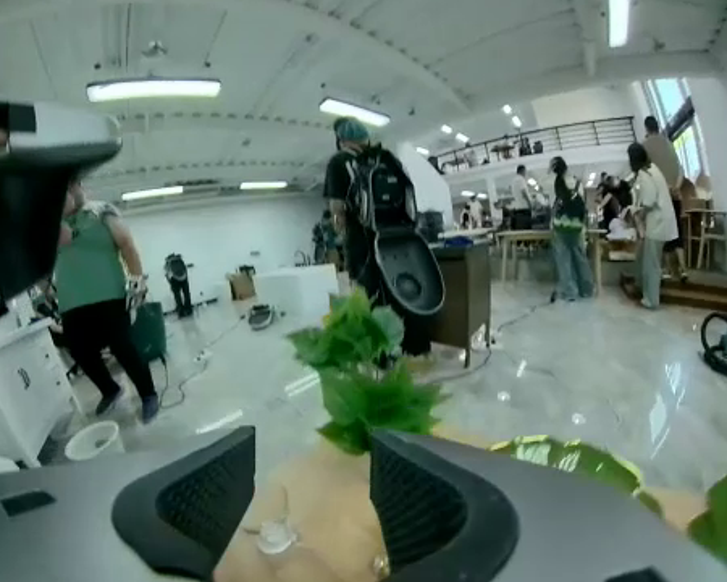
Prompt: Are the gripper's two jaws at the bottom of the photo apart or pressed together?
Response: The two jaws are apart, with a gap between them.

Prompt: If I'm looking through this camera, how far away is the surface at [147, 427]? [meters] Round it. Answer in JSON.
Response: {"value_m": 0.99}

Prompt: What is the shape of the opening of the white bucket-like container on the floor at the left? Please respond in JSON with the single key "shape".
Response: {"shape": "round"}

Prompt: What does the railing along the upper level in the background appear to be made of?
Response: The railing appears to be made of dark metal.

Prompt: the depth at the leafy green plant @ [361, 369]? [meters] Round it. Answer in JSON.
Response: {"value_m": 0.33}

